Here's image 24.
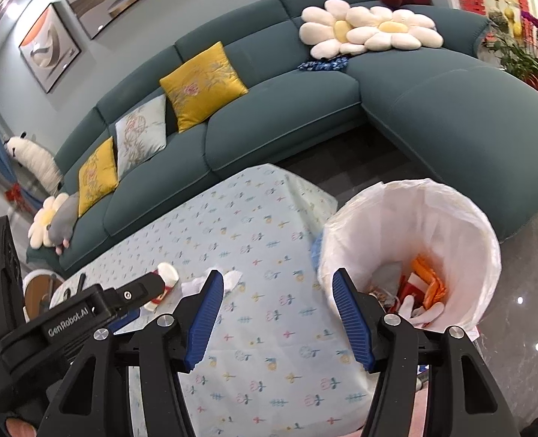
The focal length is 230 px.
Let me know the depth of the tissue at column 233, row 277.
379mm

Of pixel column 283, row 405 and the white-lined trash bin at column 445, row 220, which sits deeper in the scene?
the white-lined trash bin at column 445, row 220

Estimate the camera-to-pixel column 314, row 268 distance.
331mm

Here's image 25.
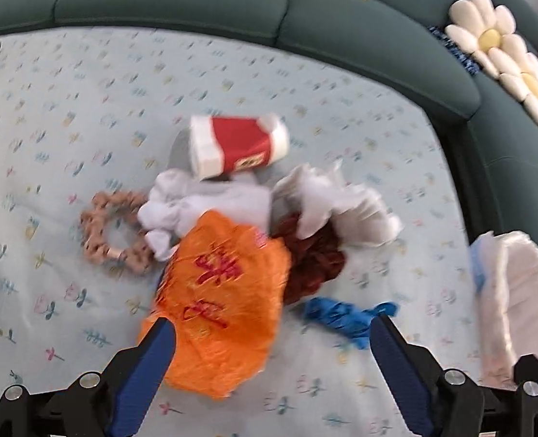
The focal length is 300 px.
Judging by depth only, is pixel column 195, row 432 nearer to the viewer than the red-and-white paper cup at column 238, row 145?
yes

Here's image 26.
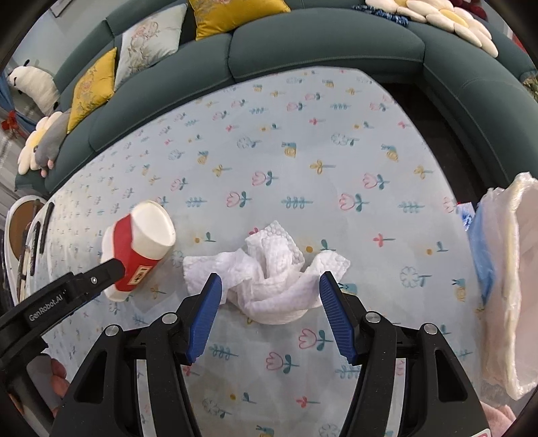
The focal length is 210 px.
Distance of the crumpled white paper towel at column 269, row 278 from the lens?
122mm

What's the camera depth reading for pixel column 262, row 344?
134mm

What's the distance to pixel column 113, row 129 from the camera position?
585mm

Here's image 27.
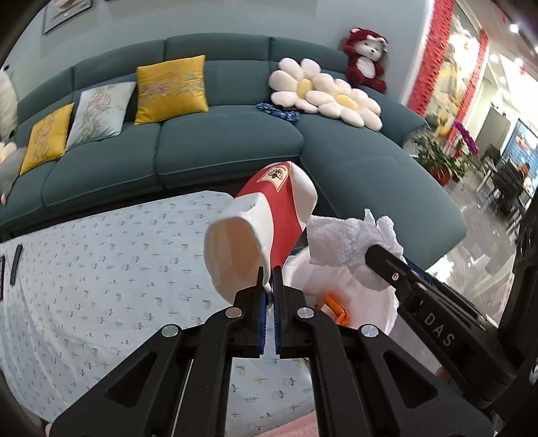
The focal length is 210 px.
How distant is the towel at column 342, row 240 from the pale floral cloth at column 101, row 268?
488mm

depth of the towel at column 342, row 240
164mm

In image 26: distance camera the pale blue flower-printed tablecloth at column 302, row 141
190mm

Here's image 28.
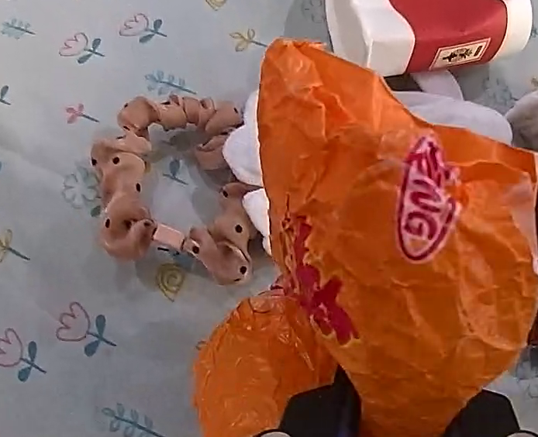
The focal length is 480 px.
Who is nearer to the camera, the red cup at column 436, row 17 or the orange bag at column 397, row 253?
the orange bag

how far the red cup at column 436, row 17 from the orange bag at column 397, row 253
142mm

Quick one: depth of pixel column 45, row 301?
165mm

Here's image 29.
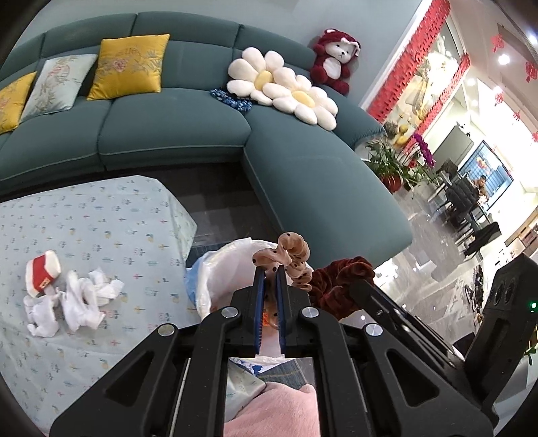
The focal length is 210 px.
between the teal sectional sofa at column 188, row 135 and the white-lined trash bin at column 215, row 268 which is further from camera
the teal sectional sofa

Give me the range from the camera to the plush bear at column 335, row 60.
1312mm

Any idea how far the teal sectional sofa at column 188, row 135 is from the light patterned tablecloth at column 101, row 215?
552mm

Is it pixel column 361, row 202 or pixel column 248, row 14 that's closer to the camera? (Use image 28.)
pixel column 361, row 202

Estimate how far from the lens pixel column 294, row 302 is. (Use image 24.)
313mm

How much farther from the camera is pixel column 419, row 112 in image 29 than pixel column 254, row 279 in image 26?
1584mm

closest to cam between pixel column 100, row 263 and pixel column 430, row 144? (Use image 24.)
pixel column 430, row 144

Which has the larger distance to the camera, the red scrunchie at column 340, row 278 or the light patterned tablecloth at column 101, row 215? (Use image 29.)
the light patterned tablecloth

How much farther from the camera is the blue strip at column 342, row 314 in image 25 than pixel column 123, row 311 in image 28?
54mm

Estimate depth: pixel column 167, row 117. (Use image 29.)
729mm

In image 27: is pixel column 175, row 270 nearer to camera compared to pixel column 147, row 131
yes

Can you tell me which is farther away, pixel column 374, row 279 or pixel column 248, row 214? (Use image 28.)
pixel column 248, row 214

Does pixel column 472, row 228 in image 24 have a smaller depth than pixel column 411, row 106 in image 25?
yes

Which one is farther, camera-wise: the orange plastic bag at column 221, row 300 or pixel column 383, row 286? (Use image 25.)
pixel column 383, row 286

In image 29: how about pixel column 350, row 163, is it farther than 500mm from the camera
yes

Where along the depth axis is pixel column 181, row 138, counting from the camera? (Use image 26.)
241mm

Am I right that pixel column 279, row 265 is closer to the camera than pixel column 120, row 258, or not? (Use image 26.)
yes

